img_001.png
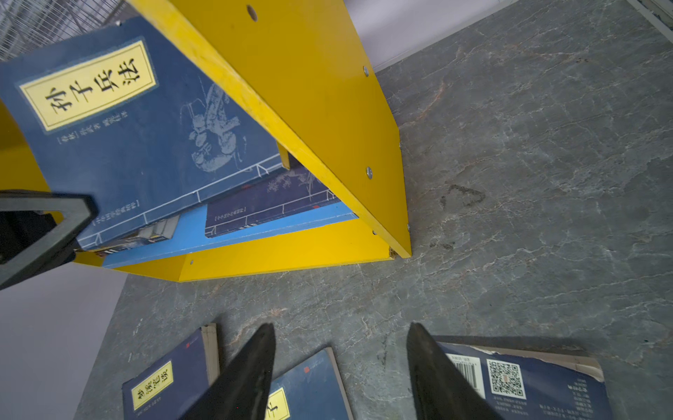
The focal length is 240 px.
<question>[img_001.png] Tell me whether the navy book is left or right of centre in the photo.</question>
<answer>left</answer>
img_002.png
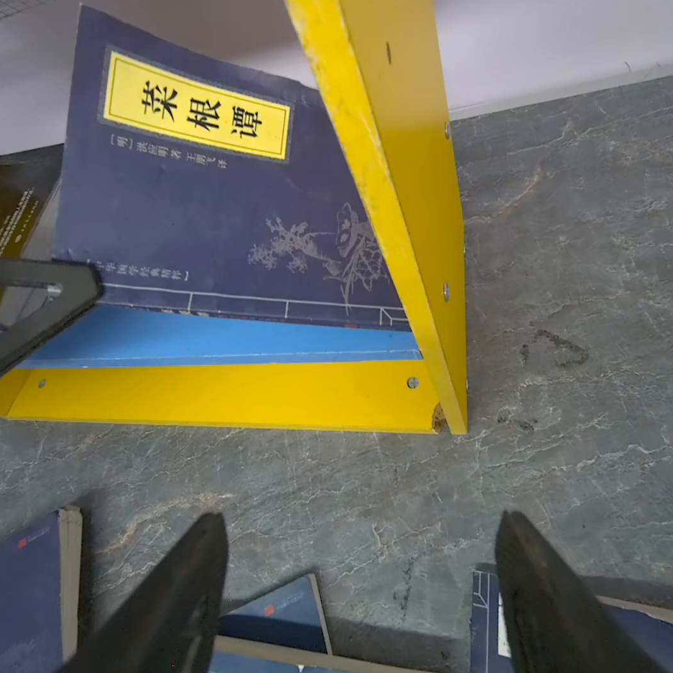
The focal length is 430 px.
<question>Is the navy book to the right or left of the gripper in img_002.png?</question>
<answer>left</answer>
